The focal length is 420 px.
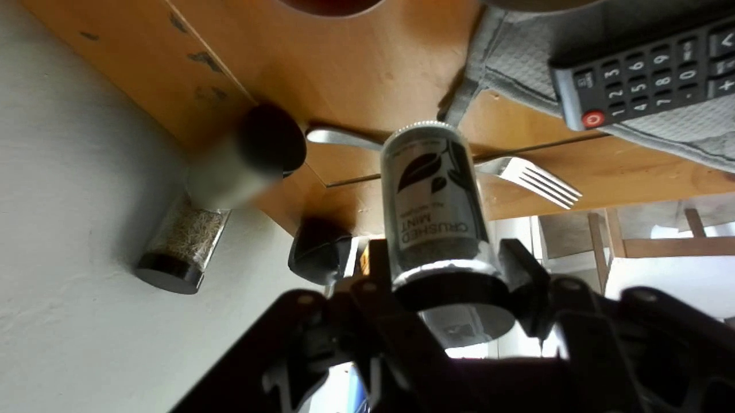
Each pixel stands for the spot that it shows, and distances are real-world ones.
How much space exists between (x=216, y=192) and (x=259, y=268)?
138 mm

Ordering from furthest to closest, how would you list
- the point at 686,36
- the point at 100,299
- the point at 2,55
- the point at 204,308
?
the point at 204,308
the point at 100,299
the point at 2,55
the point at 686,36

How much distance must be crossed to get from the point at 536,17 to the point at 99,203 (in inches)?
11.13

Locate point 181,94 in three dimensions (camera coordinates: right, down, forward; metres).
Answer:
(-0.120, -0.073, 0.266)

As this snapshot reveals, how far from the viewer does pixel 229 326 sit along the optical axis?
366 mm

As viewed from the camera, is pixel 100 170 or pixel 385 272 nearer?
pixel 385 272

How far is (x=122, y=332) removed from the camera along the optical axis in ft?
0.95

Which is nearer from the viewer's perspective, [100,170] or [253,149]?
[253,149]

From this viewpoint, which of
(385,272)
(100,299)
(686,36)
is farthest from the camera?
(100,299)

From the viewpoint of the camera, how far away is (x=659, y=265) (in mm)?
1127

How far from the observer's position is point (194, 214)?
0.30 meters

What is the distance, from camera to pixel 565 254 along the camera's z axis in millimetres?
1978

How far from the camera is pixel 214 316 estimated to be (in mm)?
354

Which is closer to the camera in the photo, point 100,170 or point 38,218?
point 38,218

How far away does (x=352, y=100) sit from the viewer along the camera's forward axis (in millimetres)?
249

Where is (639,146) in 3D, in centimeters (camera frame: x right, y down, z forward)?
(15.6, -3.7, 24.5)

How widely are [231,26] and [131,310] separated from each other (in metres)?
0.20

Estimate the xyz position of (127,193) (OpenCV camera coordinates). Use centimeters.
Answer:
(-17.2, -1.2, 29.8)

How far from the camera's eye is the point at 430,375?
0.08 meters

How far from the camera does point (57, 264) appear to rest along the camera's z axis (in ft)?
0.85

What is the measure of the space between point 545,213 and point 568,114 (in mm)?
129

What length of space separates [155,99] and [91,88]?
0.153 ft

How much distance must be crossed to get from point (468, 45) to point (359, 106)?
0.242 feet
